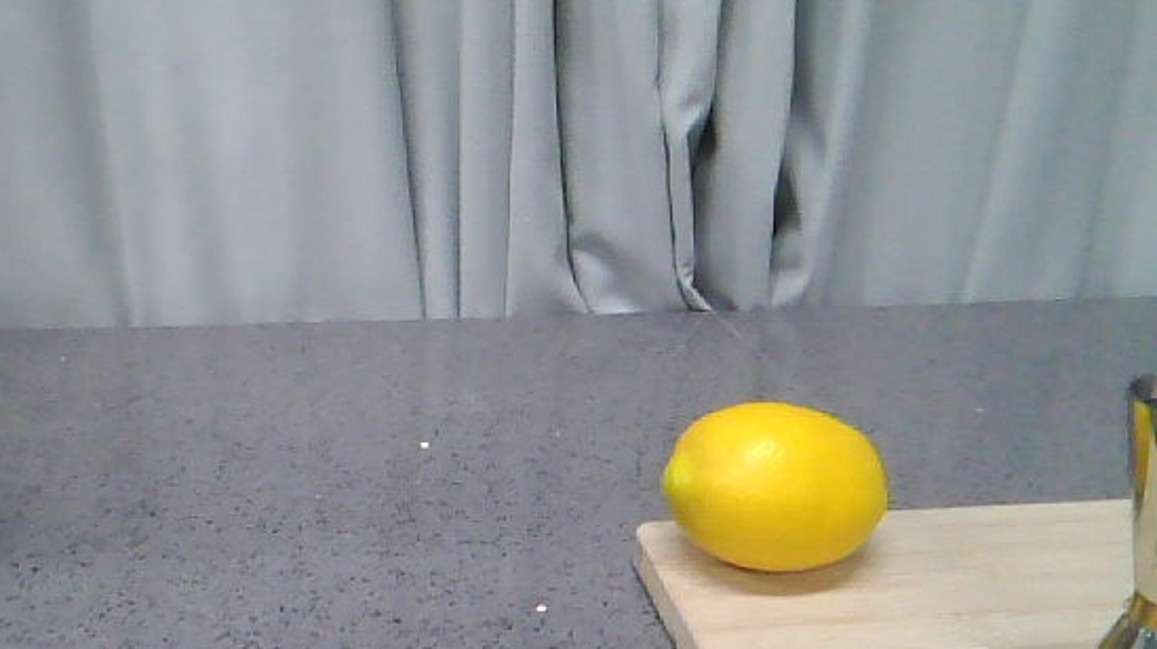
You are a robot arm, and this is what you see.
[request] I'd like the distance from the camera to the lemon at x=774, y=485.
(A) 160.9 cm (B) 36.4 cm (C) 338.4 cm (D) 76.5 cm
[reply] B
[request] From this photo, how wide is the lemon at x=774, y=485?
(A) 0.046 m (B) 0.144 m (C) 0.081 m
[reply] C
